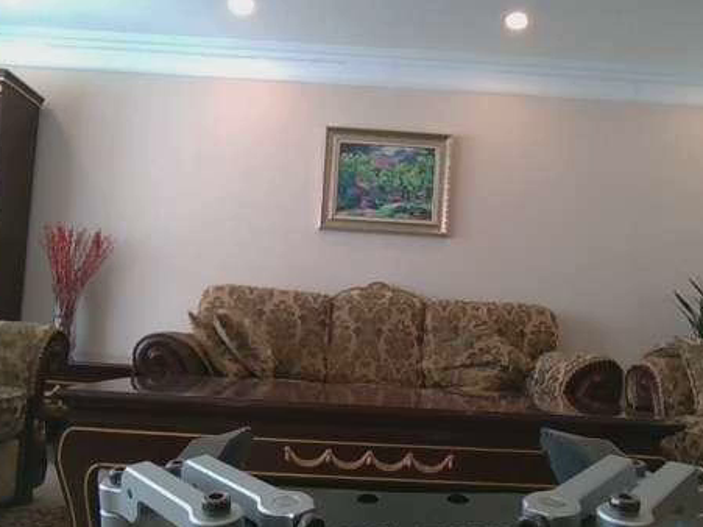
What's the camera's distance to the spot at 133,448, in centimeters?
About 161 centimeters from the camera.
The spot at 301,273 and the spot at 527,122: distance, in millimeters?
That's roughly 1728 millimeters.
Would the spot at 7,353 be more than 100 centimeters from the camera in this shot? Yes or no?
Yes
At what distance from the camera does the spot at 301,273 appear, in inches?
Looks like 149 inches.
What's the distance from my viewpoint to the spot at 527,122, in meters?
The camera is 3.91 meters from the spot at 527,122.
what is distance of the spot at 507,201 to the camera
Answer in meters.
3.84 meters or so.
